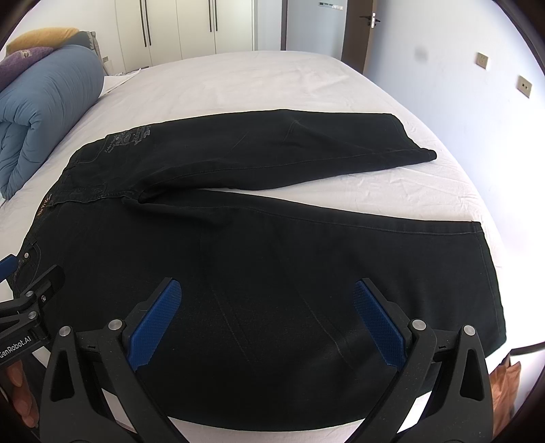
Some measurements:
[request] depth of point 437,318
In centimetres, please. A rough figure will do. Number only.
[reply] 16
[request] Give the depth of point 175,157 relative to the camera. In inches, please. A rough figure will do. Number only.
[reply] 11
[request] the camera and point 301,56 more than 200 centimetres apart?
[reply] No
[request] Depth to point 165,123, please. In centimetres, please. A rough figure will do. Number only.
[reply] 32
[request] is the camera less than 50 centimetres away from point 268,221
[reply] Yes
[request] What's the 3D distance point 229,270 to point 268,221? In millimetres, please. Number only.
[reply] 66
